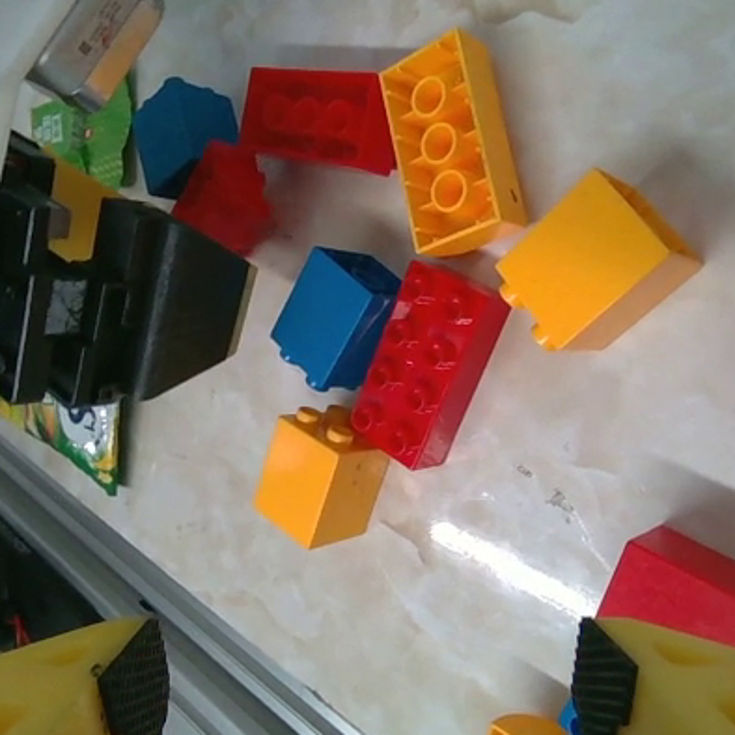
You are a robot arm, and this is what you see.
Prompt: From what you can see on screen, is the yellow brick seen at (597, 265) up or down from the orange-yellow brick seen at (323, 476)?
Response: up

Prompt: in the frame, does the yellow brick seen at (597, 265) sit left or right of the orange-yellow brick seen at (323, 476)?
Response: right

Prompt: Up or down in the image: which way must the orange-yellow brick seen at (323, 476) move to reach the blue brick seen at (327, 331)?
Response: up

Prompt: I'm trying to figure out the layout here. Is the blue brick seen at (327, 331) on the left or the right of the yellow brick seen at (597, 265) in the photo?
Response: left

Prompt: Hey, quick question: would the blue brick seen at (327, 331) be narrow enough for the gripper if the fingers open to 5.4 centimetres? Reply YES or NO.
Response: YES

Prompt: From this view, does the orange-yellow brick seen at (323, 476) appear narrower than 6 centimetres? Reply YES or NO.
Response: YES

